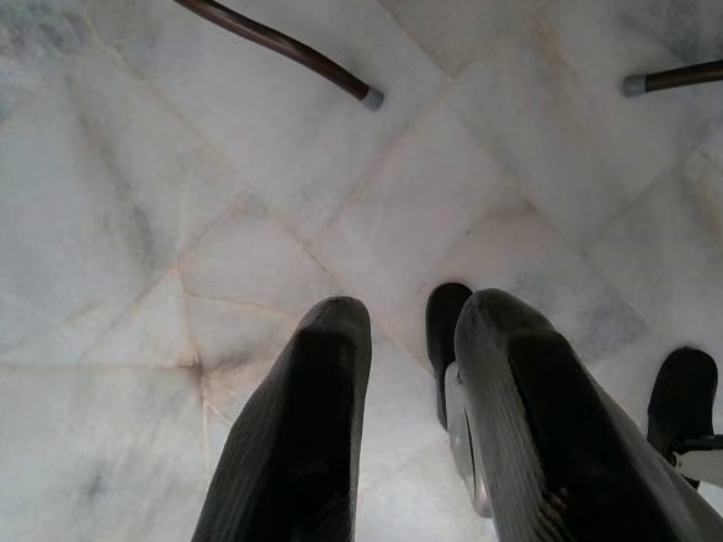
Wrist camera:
### Give me the range from the camera to the point at x=118, y=42. Measure in m. Number only.
0.707

### Depth reading at the point at x=20, y=409? Measure in m. Number only.
0.712

### how far away is the point at x=306, y=261 from the camera in this shot
Measure in m. Number only.
0.680

### Depth of the point at x=424, y=456 from the viewer? Measure in m. Number only.
0.663

### Where along the depth axis is the point at x=462, y=120, counting from the camera? Measure in m. Number only.
0.667

### how far away is the point at x=70, y=213 from the camera in this shot
Measure in m. Number only.
0.711

